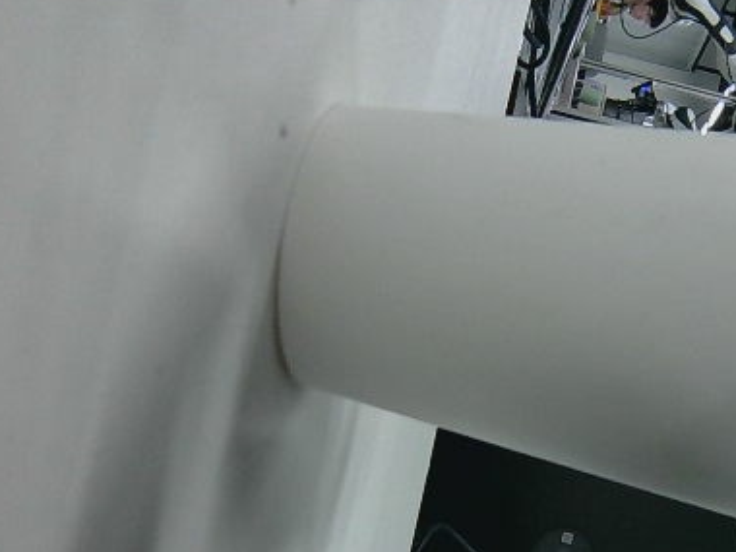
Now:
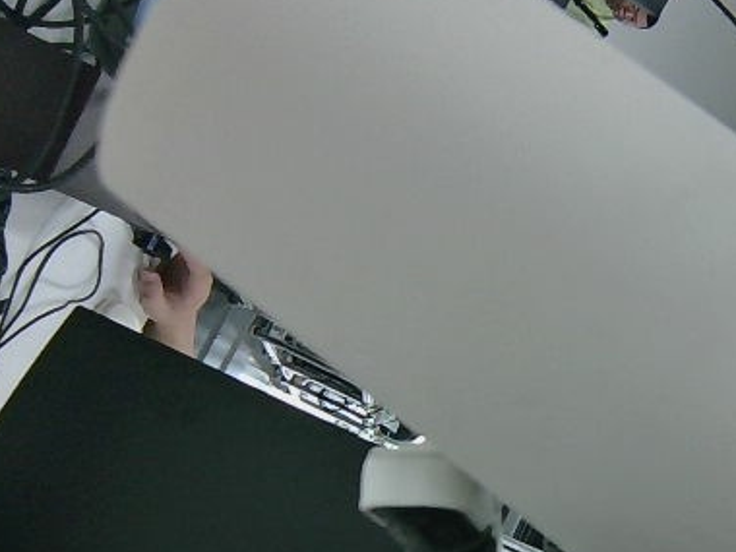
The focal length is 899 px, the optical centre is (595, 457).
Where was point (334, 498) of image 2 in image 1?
out of view
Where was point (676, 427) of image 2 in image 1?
out of view
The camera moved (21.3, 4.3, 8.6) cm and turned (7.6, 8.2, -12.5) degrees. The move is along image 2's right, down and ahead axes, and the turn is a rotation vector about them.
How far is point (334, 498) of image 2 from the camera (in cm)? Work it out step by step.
Match in image 1: out of view, so can't triangulate
Estimated depth ~ 57.5 cm
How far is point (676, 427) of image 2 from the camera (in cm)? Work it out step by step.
Match in image 1: out of view, so can't triangulate
Estimated depth ~ 11.3 cm
